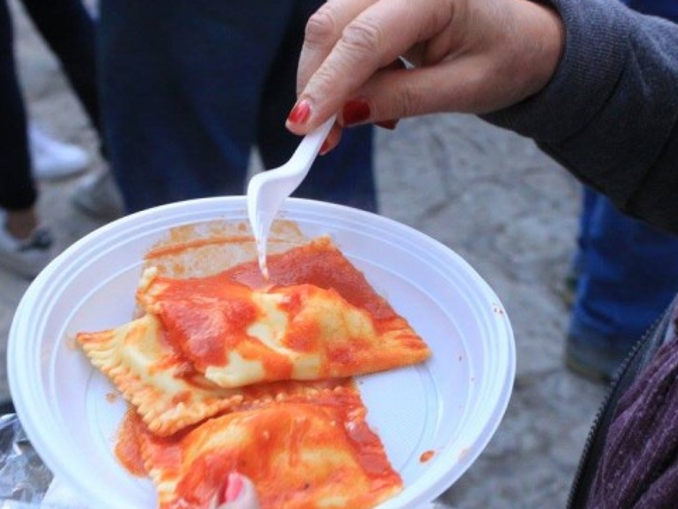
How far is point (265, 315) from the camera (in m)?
0.70
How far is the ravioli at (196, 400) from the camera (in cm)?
68.5
